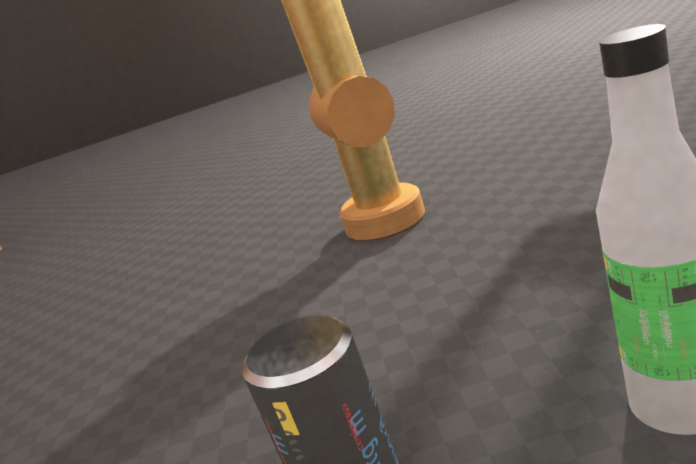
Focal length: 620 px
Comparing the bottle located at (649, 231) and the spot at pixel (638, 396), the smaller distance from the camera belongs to the bottle located at (649, 231).
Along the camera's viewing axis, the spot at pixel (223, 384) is 573 mm out.
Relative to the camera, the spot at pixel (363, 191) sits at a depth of 765 mm.
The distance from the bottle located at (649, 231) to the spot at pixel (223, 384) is 397 mm.
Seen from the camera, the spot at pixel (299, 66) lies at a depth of 2592 mm.
